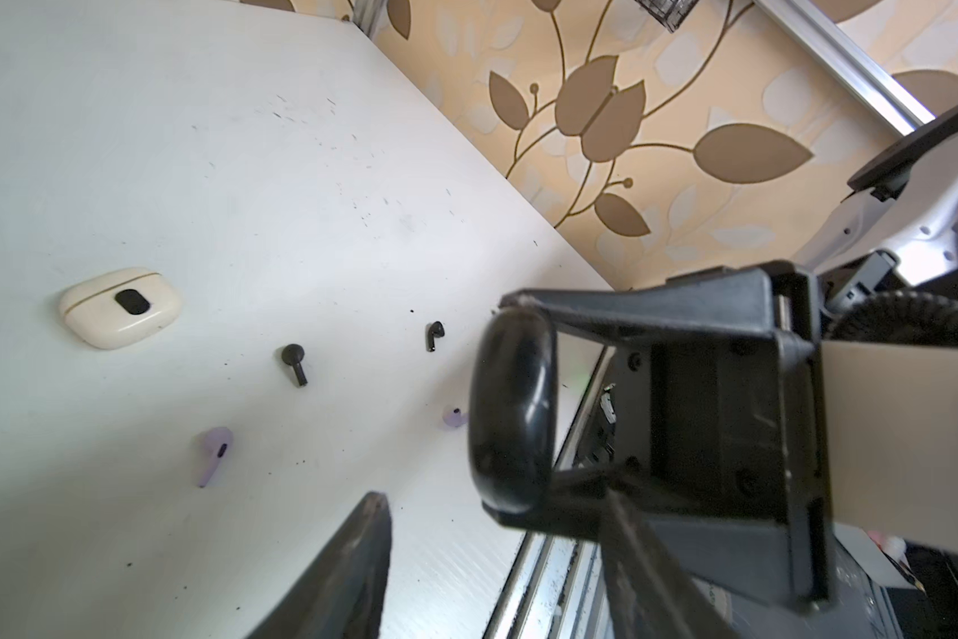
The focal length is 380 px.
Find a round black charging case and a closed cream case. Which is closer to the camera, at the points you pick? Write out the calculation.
Round black charging case: pixel (512, 407), depth ≈ 8.5 cm
Closed cream case: pixel (121, 307), depth ≈ 23.7 cm
Depths: 8.5 < 23.7
Closer to the camera: round black charging case
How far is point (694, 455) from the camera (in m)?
0.138
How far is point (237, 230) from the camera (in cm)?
33.7
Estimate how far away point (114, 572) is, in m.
0.191
